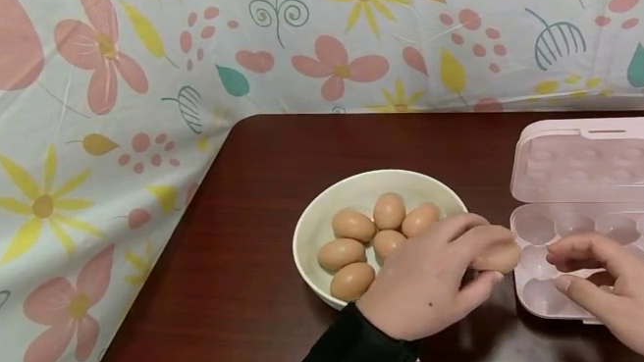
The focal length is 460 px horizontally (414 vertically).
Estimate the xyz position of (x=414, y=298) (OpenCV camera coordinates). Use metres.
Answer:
(0.077, 0.107, 0.379)

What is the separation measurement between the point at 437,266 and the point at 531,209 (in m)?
0.24

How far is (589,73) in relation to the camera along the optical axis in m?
0.60

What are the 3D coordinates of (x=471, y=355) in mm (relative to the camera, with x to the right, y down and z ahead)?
(162, 211, 493)

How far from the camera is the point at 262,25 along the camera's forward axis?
0.70m

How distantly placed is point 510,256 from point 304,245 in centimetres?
24.9

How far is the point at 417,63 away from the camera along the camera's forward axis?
2.242ft

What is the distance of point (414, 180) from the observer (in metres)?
0.58

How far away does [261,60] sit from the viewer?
76.5 cm

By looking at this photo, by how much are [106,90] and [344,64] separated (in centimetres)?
33.3

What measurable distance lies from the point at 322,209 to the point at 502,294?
24.5 cm

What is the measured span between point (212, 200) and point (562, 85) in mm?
576

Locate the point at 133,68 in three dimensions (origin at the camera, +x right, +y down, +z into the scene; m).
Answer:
(-0.208, -0.142, 0.568)

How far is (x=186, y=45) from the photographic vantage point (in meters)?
0.69

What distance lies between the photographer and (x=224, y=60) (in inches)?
30.73

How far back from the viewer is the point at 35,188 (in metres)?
0.46

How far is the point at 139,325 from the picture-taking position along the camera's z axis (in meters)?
0.63
